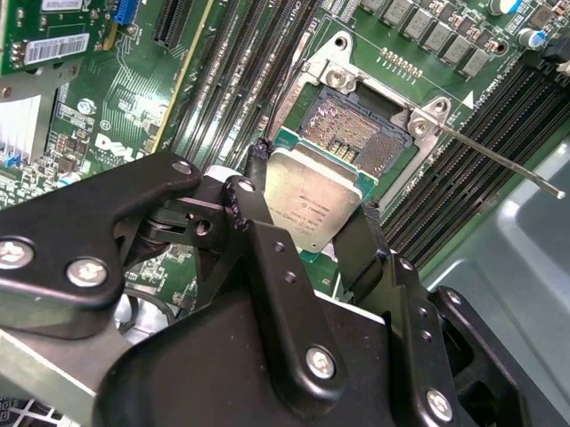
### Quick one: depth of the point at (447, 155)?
17.3 centimeters

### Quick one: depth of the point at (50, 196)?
7.2 centimeters

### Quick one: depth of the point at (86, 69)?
16.1 centimeters

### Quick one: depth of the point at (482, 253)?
18.9 centimeters

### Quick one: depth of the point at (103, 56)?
15.8 centimeters

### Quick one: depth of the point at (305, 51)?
15.4 centimeters

